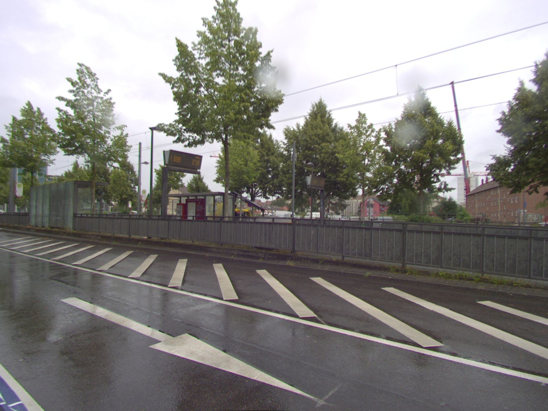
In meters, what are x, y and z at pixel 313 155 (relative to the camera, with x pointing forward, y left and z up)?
(33.33, -3.81, 4.72)

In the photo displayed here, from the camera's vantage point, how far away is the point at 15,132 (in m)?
27.0

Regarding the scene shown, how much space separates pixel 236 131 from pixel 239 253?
4.09 meters

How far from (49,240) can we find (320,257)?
50.5 ft

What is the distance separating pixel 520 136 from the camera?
25.2m

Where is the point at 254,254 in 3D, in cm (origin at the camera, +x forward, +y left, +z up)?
(972, 55, -136)

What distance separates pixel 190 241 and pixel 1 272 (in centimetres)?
539

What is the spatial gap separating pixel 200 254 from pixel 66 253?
548 cm

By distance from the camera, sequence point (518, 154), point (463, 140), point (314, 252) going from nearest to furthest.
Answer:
point (314, 252), point (518, 154), point (463, 140)

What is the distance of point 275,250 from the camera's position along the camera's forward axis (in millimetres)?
9726

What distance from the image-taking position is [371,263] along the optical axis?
312 inches

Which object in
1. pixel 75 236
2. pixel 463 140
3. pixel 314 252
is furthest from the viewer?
pixel 463 140

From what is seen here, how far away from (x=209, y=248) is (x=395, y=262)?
19.1 ft

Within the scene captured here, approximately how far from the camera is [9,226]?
2548 cm

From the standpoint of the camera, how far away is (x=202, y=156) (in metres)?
14.4

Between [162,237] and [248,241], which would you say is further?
[162,237]

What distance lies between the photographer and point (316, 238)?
874 cm

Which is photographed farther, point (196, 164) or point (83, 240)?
point (83, 240)

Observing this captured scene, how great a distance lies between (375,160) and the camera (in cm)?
2096

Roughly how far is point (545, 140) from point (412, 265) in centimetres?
2332

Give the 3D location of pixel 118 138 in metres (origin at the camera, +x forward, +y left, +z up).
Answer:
(18.97, 8.83, 3.69)

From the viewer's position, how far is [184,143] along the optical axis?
1225 cm

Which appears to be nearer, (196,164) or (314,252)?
(314,252)
